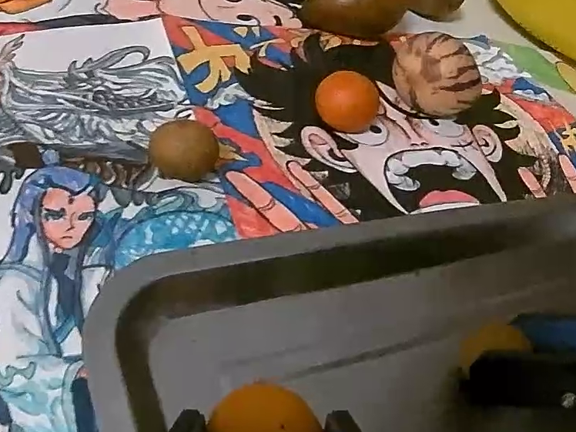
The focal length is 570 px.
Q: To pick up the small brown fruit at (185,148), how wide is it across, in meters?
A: Around 0.030 meters, I'd say.
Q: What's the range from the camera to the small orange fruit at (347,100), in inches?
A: The small orange fruit at (347,100) sits about 11.0 inches away.
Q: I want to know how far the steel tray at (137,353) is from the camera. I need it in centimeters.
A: It's 19.0 centimeters away.
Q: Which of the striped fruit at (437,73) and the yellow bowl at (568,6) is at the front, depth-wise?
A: the striped fruit
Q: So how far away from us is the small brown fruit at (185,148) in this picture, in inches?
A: I'd estimate 9.1 inches.
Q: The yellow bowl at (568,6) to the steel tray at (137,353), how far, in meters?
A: Estimated: 0.436 meters.
